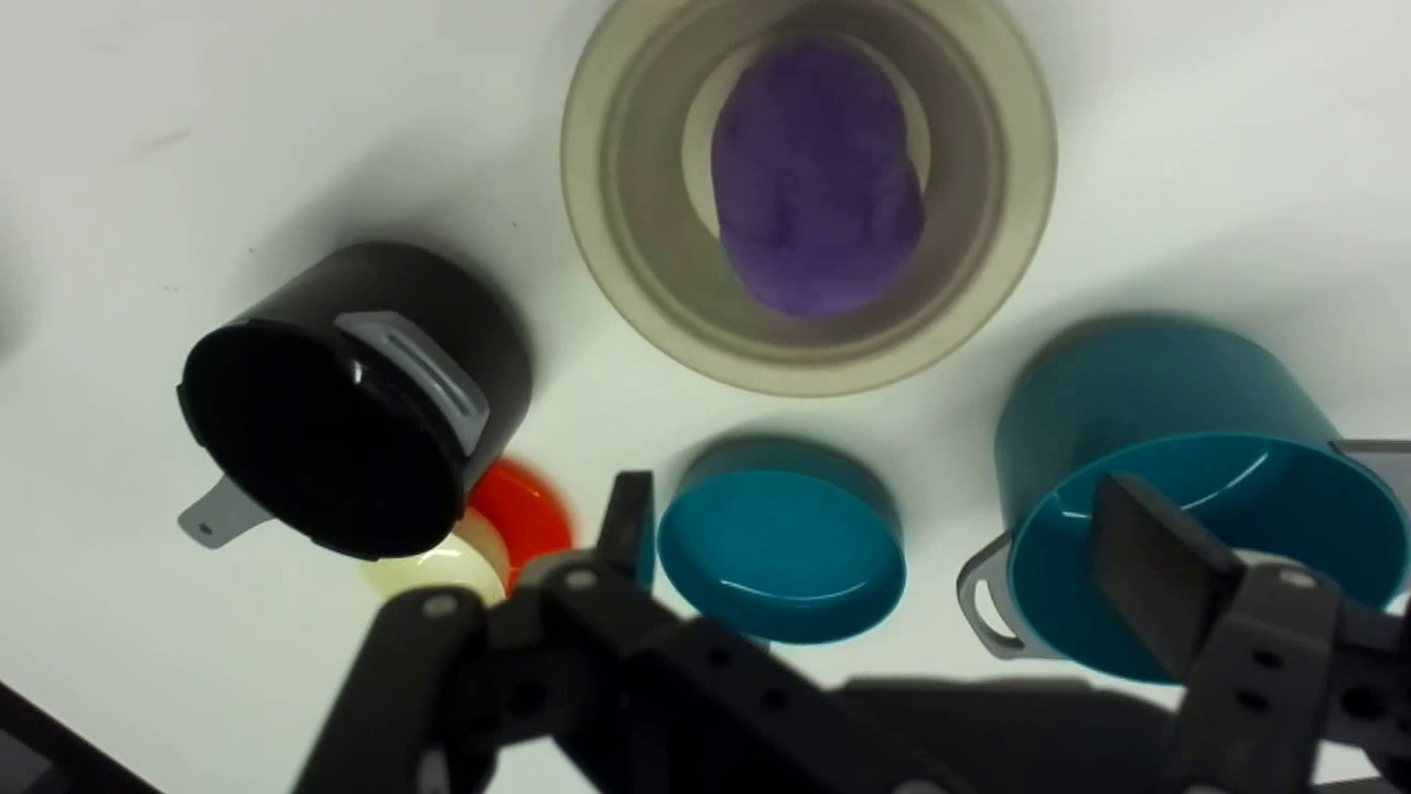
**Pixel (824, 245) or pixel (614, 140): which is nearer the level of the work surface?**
pixel (614, 140)

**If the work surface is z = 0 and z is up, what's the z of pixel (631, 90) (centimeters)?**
3.3 centimeters

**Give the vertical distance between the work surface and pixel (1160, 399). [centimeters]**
6.0 centimeters

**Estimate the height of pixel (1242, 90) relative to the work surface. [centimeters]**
0.0 centimeters

